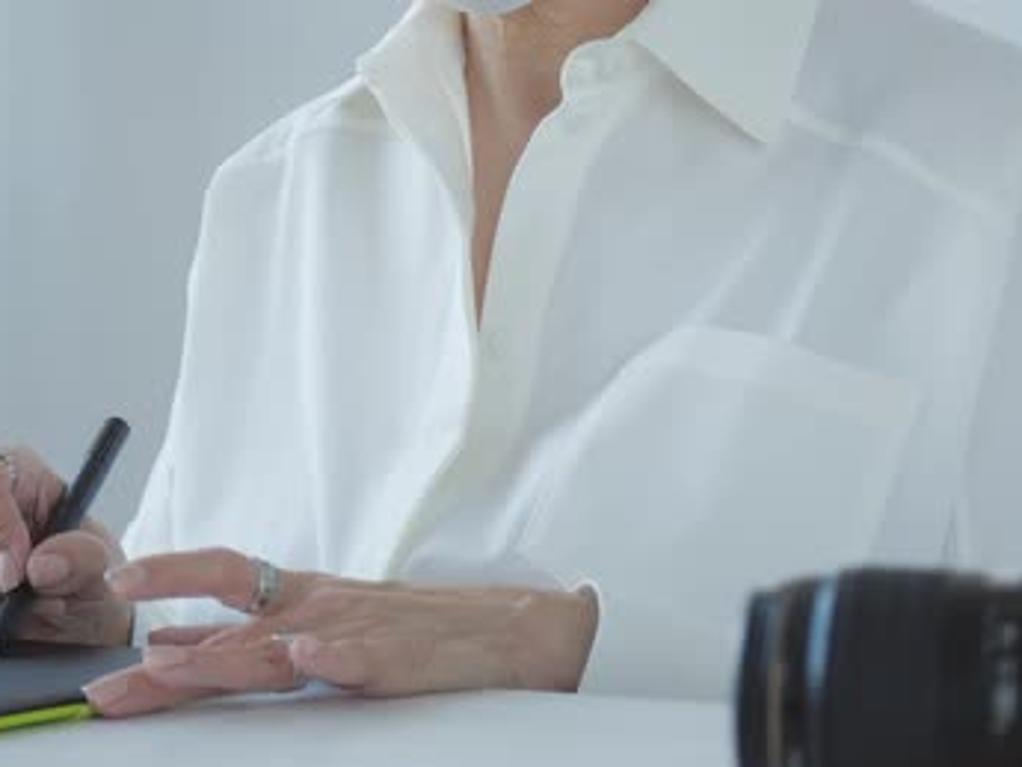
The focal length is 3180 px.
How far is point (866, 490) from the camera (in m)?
1.33
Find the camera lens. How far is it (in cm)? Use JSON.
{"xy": [982, 706], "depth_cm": 88.1}
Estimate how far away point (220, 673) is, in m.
1.11
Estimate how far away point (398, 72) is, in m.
1.43
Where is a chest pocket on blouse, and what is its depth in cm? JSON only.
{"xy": [721, 472], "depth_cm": 134.2}
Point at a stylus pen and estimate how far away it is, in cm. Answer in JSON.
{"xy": [60, 525], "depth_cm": 127.5}
